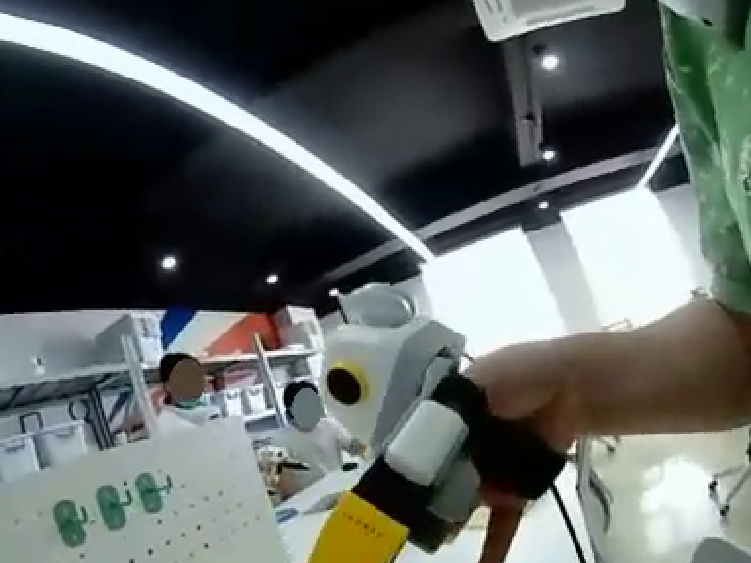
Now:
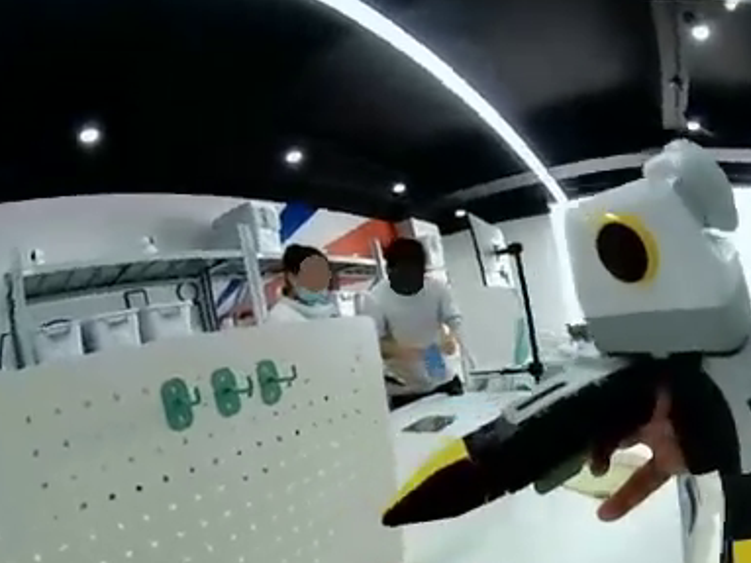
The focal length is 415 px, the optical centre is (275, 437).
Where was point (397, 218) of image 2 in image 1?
[273, 308]
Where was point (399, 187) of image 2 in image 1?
[272, 277]
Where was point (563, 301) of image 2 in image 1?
hidden
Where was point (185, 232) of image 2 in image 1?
[70, 348]
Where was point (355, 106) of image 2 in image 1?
[224, 204]
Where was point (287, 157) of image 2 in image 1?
[162, 264]
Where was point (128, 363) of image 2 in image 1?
[24, 490]
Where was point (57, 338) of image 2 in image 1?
out of view
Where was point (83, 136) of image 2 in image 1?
out of view
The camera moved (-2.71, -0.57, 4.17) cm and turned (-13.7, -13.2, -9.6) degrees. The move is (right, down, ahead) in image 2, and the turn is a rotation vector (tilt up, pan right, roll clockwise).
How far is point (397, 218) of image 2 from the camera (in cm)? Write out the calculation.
In image 1: (273, 308)
Lens distortion: too large to triangulate
Depth by eye: about 450.7 cm
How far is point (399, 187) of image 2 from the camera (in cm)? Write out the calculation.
In image 1: (272, 277)
Lens distortion: too large to triangulate
Depth by eye: about 386.5 cm
